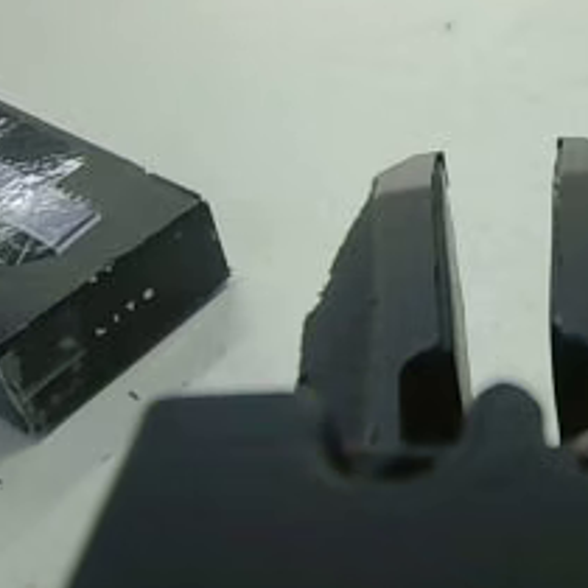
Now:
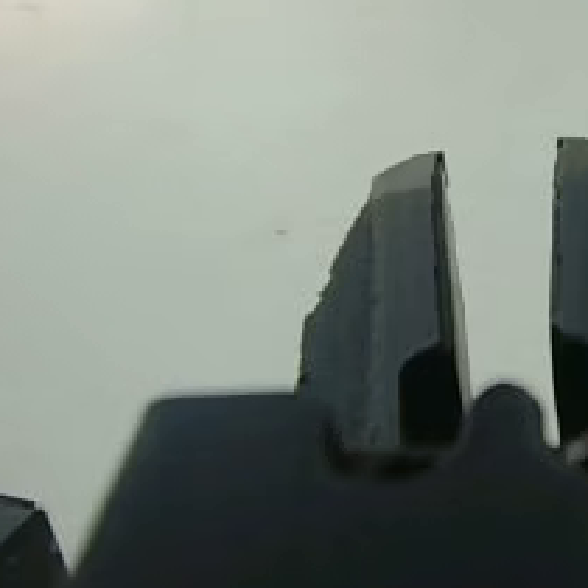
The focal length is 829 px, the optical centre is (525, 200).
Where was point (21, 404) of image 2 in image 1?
[210, 129]
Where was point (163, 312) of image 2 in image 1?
[333, 76]
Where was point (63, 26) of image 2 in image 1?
out of view
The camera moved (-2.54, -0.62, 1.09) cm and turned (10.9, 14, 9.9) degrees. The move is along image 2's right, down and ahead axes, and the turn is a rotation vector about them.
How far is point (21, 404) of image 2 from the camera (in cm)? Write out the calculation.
Match in image 1: (210, 129)
Lens distortion: small
With the camera's turn undone = (210, 129) rotated by (-10.9, -14, -9.9) degrees = (-49, 371)
Disparity in x = -49 − 21 = -70 px
Pixels from centre = -49 − 525 = -574 px
Depth = (focal length × move right − pixels from centre × move ahead) ÷ disparity = (829 × (-2.54) − (-574) × 1.09) ÷ (-70) = (-2105.66 − (-625.66)) ÷ (-70) = -1480 ÷ (-70) = 21.1 cm
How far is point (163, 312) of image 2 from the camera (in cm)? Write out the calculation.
Match in image 1: (333, 76)
Lens distortion: small
With the camera's turn undone = (333, 76) rotated by (-10.9, -14, -9.9) degrees = (98, 287)
Disparity in x = 98 − 163 = -65 px
Pixels from centre = 98 − 525 = -427 px
Depth = (focal length × move right − pixels from centre × move ahead) ÷ disparity = (829 × (-2.54) − (-427) × 1.09) ÷ (-65) = (-2105.66 − (-465.43)) ÷ (-65) = -1640.23 ÷ (-65) = 25.2 cm
